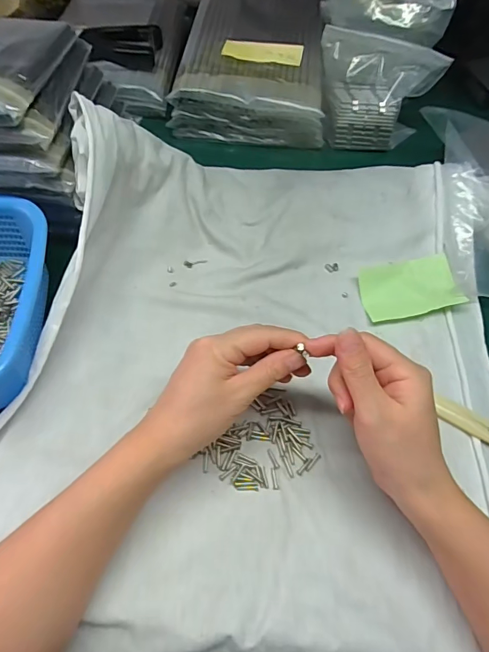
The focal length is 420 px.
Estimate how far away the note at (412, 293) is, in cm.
42.4
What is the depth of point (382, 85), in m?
0.48
